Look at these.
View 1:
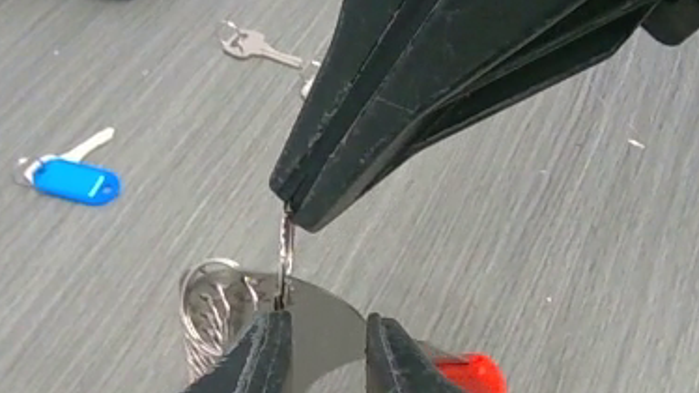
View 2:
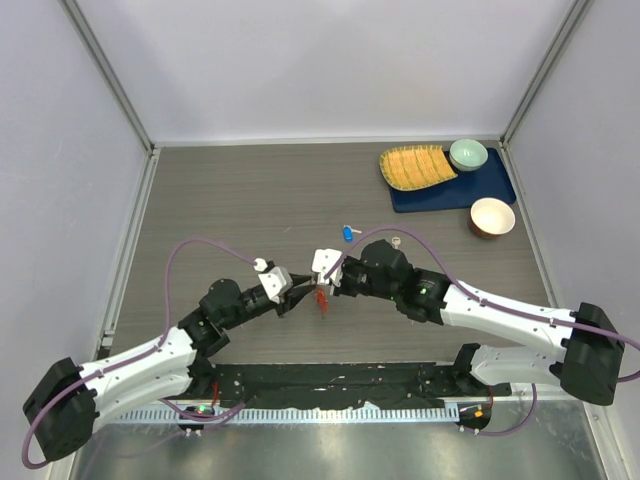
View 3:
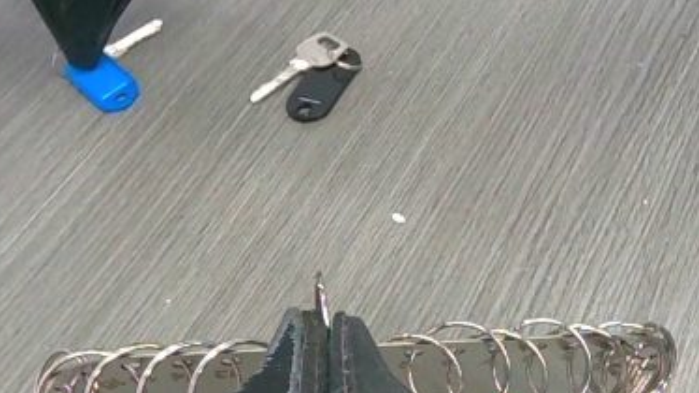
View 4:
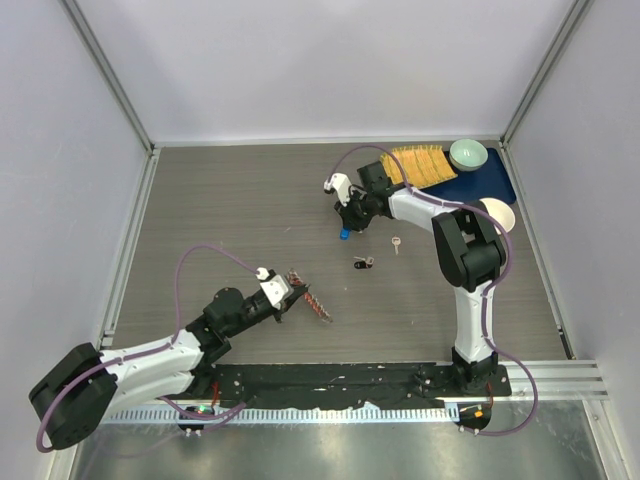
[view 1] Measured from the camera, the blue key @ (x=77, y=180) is 382 mm away.
